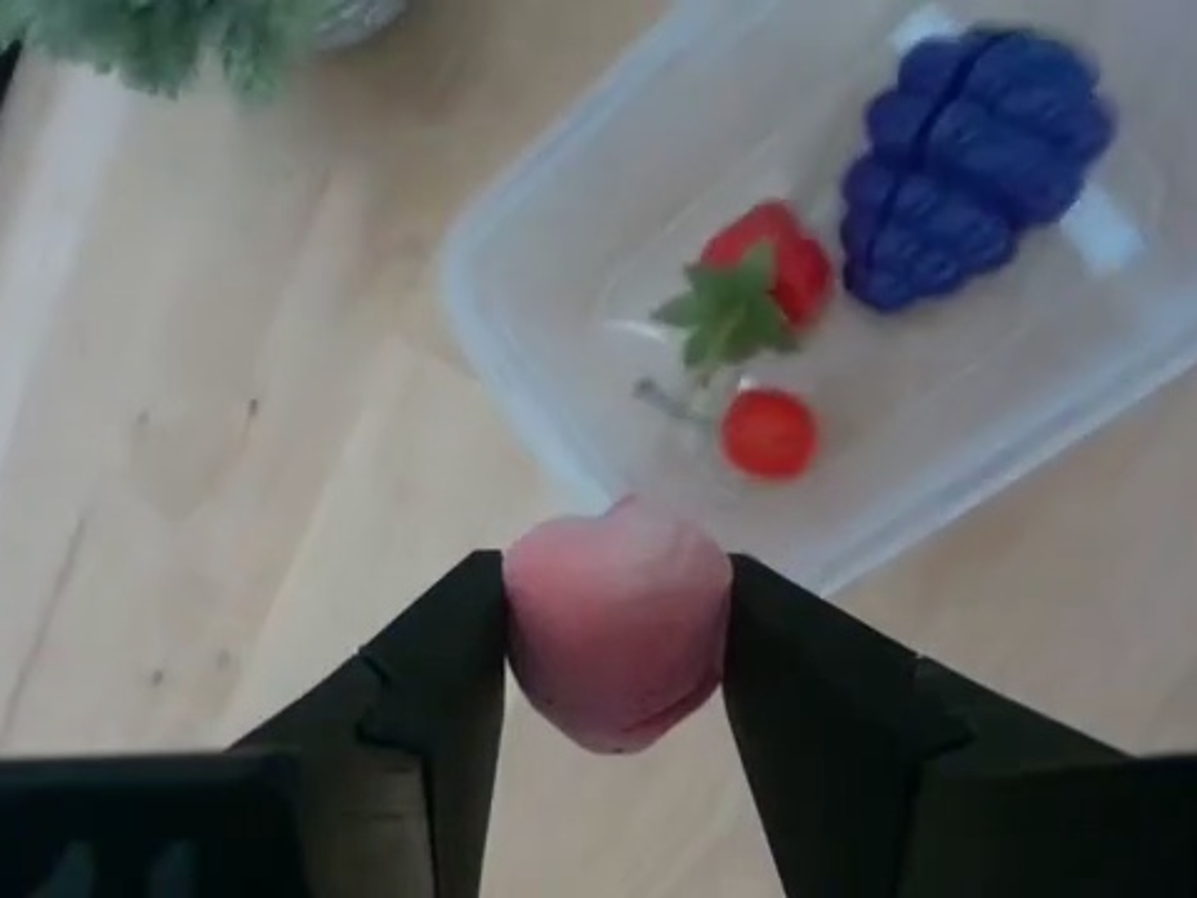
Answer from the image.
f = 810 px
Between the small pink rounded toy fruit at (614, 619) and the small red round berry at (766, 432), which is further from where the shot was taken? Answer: small red round berry
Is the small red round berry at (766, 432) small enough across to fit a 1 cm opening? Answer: no
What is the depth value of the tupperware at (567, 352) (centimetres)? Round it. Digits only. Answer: 25
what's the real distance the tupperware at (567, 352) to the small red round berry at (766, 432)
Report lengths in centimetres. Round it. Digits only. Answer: 7
